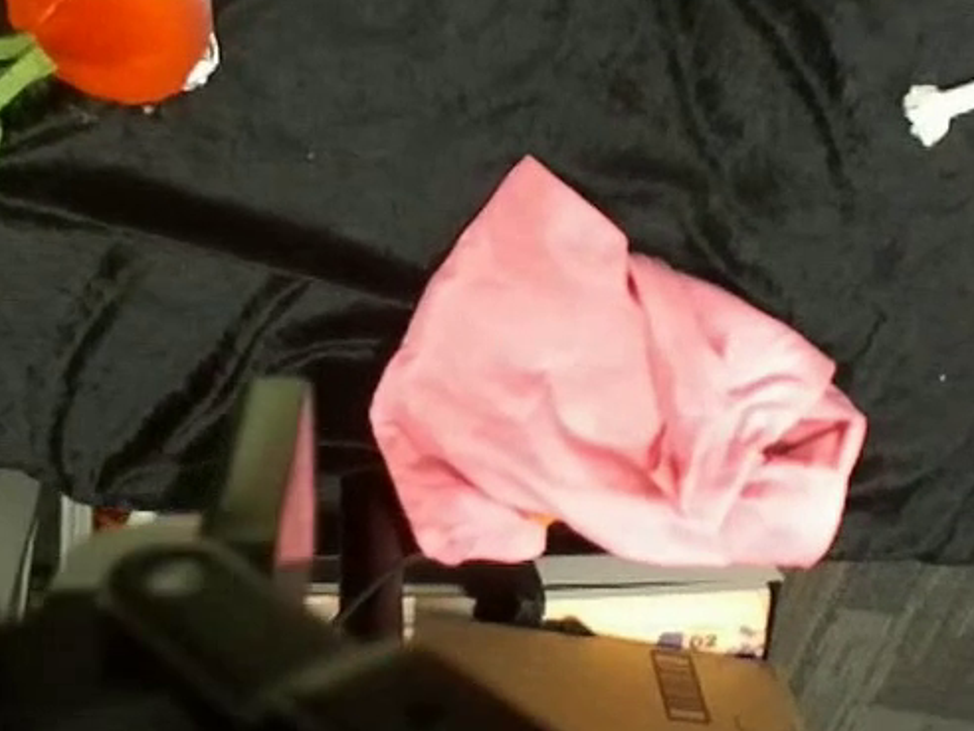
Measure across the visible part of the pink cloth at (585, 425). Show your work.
True size ≈ 22.8 cm
Endpoints: (416, 314), (796, 565)
Size in the image = √((796 − 416)² + (565 − 314)²) = 455 px
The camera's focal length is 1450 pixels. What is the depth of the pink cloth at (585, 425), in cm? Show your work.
Depth = focal length × true size / size in the image = 1450 × 22.8 / 455 = 72.7 cm
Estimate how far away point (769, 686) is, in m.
1.271
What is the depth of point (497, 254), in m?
0.668
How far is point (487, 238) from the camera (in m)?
0.669
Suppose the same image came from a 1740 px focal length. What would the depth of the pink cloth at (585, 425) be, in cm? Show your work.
Depth = focal length × true size / size in the image = 1740 × 22.8 / 455 = 87.2 cm
